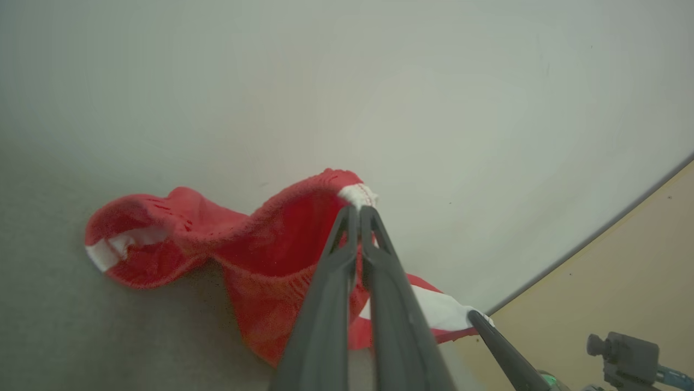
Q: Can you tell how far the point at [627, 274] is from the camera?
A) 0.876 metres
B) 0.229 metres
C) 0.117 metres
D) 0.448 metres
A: A)
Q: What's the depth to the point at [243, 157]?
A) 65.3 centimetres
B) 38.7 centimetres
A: B)
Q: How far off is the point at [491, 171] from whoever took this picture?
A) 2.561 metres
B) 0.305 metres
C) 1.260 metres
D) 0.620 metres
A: D)
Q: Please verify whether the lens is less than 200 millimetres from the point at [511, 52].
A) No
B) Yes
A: A)
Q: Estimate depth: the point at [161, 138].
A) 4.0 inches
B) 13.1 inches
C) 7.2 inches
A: B)
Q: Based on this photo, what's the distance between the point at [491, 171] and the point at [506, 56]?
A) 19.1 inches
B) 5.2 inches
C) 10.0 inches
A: C)
